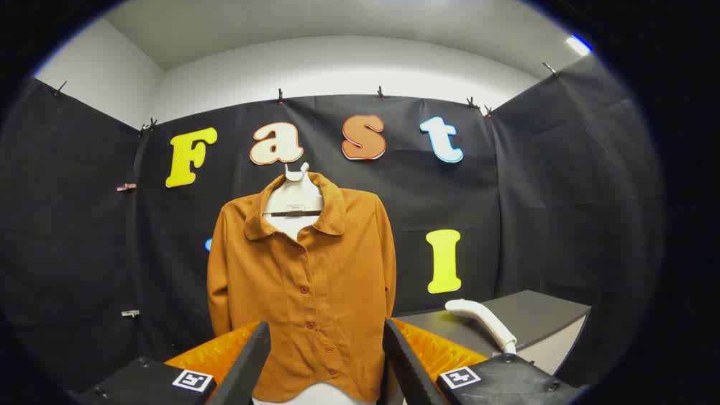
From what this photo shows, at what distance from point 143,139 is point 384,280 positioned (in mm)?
1648

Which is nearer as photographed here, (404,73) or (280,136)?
(280,136)

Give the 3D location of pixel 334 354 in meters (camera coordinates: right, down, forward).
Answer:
(-0.043, 0.381, 0.415)

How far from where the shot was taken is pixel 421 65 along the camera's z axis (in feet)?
4.414

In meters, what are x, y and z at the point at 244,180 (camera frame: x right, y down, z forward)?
(-0.513, -0.123, 0.973)

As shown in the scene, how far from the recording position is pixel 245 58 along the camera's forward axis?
3.973 feet

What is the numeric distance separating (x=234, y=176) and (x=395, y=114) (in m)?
0.862

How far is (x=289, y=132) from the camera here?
1.033m

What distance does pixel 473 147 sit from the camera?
45.82 inches

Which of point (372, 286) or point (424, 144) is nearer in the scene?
point (372, 286)

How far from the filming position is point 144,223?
2.860ft

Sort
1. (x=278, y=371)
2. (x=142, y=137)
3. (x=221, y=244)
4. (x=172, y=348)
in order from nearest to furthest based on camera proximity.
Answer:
(x=278, y=371)
(x=221, y=244)
(x=172, y=348)
(x=142, y=137)

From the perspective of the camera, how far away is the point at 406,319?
549 mm

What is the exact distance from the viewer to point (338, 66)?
1241mm

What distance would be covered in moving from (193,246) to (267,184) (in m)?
0.503

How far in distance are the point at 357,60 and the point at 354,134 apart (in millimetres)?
748

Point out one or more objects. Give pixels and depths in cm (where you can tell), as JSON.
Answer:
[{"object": "dark table", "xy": [529, 315]}, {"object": "orange-brown buttoned shirt", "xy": [303, 293], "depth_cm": 45.4}]

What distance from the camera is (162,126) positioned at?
3.318 feet
